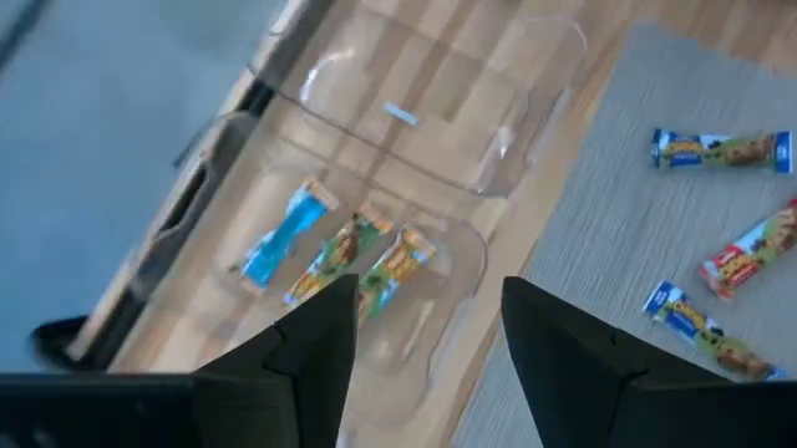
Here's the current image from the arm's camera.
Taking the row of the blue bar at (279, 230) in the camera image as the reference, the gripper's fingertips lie below it.
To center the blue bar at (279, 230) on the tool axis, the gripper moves 13.1 centimeters left and 8.3 centimeters down.
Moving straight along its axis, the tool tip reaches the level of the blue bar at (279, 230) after 27.3 centimeters.
